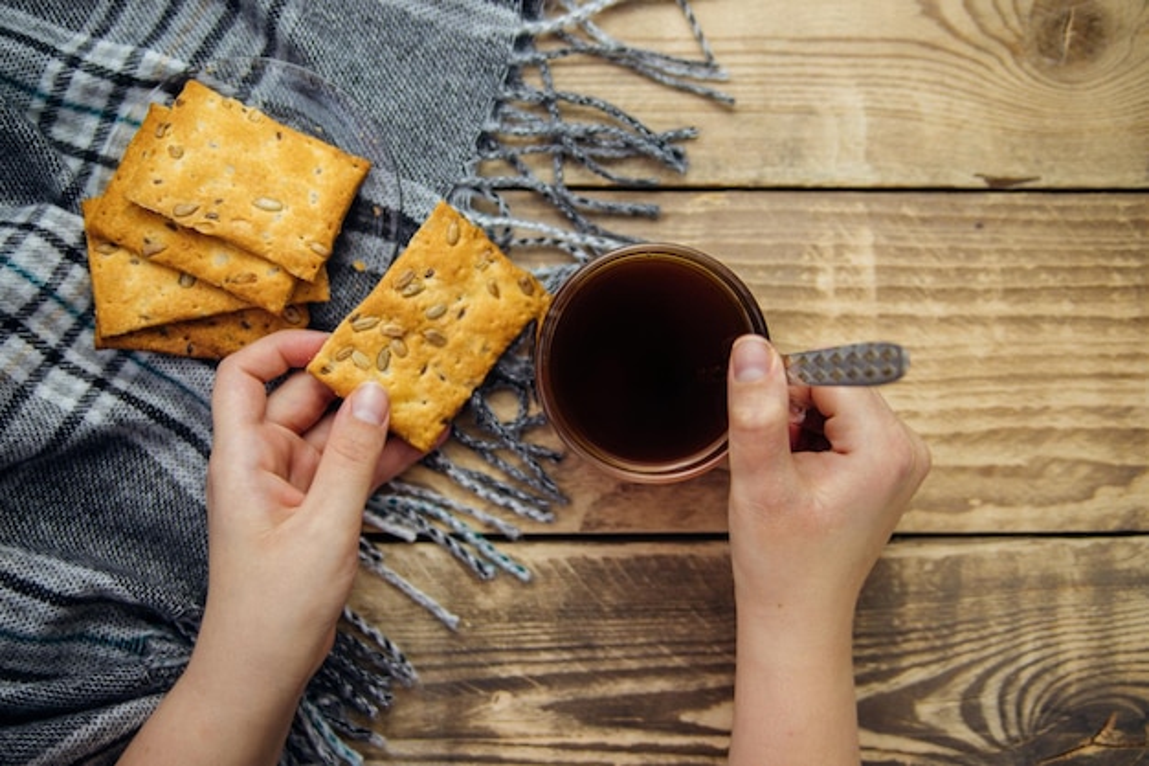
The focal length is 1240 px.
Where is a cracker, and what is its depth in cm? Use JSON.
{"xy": [432, 326], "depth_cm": 44.5}
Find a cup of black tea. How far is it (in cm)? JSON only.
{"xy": [645, 360], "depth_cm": 44.0}
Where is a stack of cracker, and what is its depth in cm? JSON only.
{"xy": [215, 228], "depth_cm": 43.3}
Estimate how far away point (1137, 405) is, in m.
0.48
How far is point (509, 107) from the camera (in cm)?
47.4
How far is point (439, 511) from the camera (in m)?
0.47
